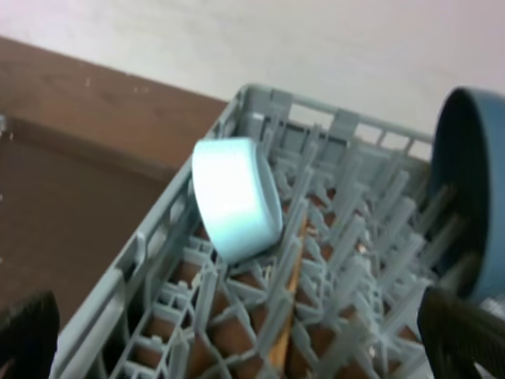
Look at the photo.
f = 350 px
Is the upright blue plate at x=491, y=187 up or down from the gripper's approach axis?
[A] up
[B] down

[B]

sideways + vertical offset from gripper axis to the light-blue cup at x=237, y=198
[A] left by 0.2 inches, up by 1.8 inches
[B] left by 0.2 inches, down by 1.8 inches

[B]

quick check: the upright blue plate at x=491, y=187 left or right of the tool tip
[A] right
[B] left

[A]

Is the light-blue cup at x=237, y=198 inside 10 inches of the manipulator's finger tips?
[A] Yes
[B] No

[A]

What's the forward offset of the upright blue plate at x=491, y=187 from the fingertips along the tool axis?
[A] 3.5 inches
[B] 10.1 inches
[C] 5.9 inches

[C]

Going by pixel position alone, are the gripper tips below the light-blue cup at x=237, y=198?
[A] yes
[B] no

[A]

